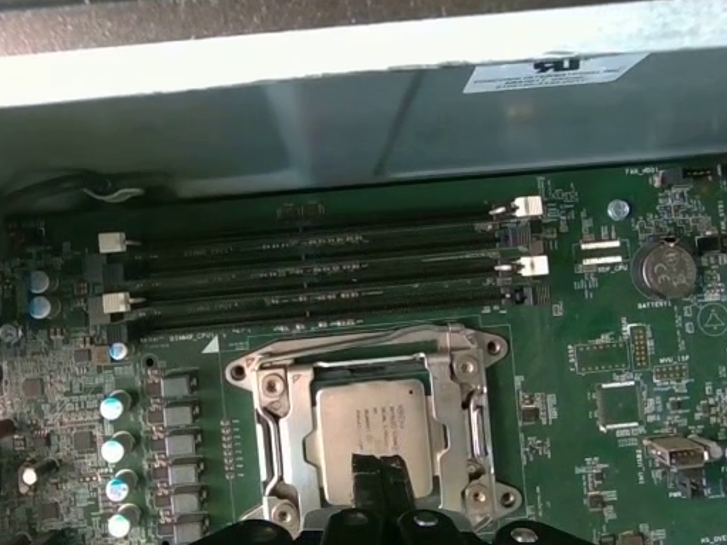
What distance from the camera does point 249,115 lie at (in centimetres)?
12.0

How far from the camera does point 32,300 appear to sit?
0.634 ft

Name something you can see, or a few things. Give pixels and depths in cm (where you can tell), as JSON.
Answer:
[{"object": "white sticker", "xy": [555, 70]}, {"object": "motherboard", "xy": [630, 330], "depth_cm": 21.4}, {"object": "cpu", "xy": [372, 434], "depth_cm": 20.0}, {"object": "coin battery", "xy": [669, 271], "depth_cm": 20.8}]

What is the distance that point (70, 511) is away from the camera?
0.202 metres

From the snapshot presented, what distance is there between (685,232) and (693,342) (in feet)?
0.136

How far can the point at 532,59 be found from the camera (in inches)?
2.39

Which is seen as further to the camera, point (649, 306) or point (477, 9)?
point (649, 306)

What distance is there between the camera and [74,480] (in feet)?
0.664

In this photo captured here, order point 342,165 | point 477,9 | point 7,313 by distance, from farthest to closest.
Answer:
1. point 7,313
2. point 342,165
3. point 477,9

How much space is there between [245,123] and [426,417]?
12.3 cm

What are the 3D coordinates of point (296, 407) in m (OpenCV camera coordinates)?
(-0.024, 0.048, 0.199)

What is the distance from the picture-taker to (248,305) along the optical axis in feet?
0.672

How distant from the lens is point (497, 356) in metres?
0.209

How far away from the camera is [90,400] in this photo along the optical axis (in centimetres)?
20.3

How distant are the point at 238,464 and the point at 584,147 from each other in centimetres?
16.1

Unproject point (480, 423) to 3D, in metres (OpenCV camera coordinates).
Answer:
(0.041, 0.053, 0.202)

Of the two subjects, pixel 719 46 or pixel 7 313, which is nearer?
pixel 719 46

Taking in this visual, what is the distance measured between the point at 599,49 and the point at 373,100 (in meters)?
0.056
